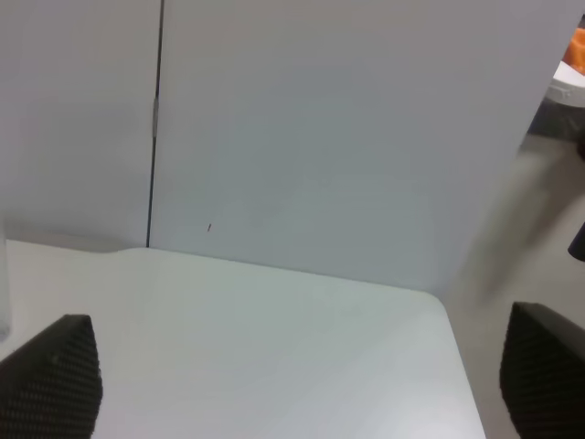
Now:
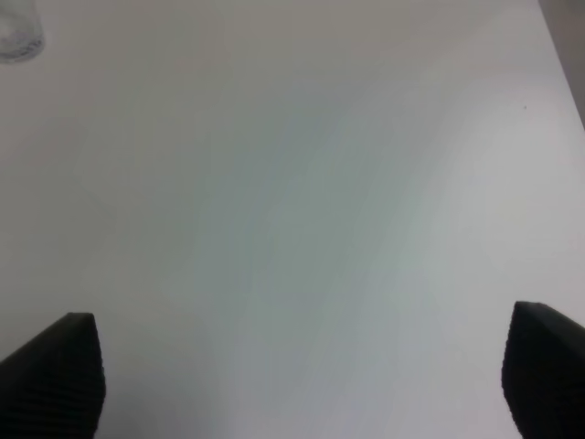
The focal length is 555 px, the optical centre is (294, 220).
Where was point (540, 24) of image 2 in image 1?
[454, 344]
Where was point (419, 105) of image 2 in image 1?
[349, 423]
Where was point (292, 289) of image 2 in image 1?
out of view
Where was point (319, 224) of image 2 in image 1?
out of view
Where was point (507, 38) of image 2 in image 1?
[426, 357]
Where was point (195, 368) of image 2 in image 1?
out of view
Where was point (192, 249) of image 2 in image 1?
out of view
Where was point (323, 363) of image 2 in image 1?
out of view
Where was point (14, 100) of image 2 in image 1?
out of view
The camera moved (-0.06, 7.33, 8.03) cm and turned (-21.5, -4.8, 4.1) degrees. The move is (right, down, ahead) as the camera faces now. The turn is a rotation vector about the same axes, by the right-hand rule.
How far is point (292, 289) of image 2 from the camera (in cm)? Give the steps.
In image 1: out of view, so can't triangulate
Depth by eye ≈ 34.6 cm
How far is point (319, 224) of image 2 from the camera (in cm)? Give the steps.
In image 1: out of view, so can't triangulate
Depth by eye ≈ 37.3 cm
